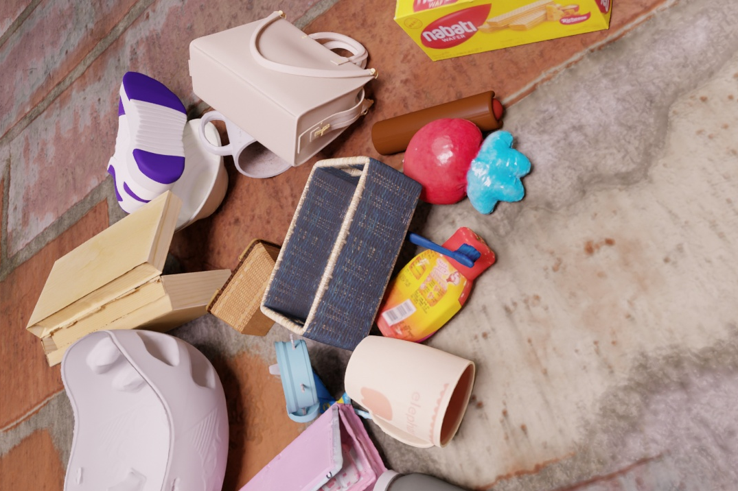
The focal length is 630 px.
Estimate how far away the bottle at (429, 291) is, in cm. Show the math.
Opposite edges: (383, 336), (482, 238)
True size: about 14.0 cm
Size in the image = sqrt((482 - 383)^2 + (336 - 238)^2) = 139 px
Depth = focal length * true size / size in the image = 630 * 14.0 / 139 = 63.5 cm
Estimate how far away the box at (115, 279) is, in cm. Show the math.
Opposite edges: (51, 366), (209, 271)
True size: about 24.3 cm
Size in the image = sqrt((209 - 51)^2 + (366 - 271)^2) = 184 px
Depth = focal length * true size / size in the image = 630 * 24.3 / 184 = 83.2 cm
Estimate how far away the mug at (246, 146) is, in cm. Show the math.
Opposite edges: (200, 118), (278, 175)
True size: about 12.6 cm
Size in the image = sqrt((278 - 200)^2 + (175 - 118)^2) = 97 px
Depth = focal length * true size / size in the image = 630 * 12.6 / 97 = 81.8 cm
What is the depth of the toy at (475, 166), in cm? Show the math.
Opposite edges: (403, 165), (531, 165)
True size: about 13.1 cm
Size in the image = 531 - 403 = 128 px
Depth = focal length * true size / size in the image = 630 * 13.1 / 128 = 64.5 cm
